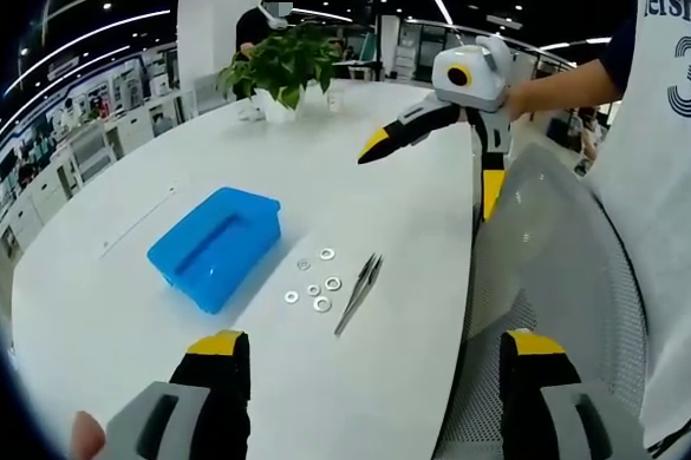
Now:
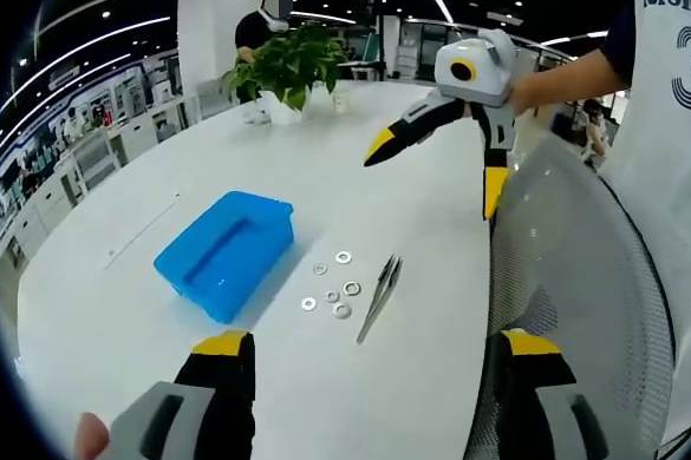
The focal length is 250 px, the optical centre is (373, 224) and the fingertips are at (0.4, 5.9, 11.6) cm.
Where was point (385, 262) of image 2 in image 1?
[366, 259]
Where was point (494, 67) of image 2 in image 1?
[490, 73]
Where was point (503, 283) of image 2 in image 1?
[483, 286]
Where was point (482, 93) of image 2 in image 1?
[477, 98]
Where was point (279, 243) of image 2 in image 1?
[266, 239]
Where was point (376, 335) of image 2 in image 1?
[356, 330]
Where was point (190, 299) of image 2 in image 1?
[181, 289]
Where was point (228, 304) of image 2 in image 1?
[216, 296]
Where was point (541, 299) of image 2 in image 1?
[522, 302]
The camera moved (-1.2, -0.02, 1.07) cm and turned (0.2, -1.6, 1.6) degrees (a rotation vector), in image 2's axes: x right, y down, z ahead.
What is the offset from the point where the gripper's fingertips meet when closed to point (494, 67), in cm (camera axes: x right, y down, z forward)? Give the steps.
In image 1: (490, 73)
Lens distortion: too large to triangulate
Depth by eye ≈ 18.3 cm
Right of the camera ≈ 11.6 cm
Down from the camera ≈ -15.0 cm
From the fingertips = (right, down, depth) − fingertips = (11.6, -15.0, 18.3) − (0.4, 5.9, 11.6) = (11.2, -20.9, 6.7) cm
Would closing now pinch that exact spot? no
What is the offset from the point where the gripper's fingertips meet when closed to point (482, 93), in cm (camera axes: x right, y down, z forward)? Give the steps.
In image 1: (477, 98)
Lens distortion: too large to triangulate
Depth by eye ≈ 21.1 cm
Right of the camera ≈ 11.1 cm
Down from the camera ≈ -13.3 cm
From the fingertips = (right, down, depth) − fingertips = (11.1, -13.3, 21.1) − (0.4, 5.9, 11.6) = (10.7, -19.2, 9.5) cm
Would closing now pinch that exact spot? no
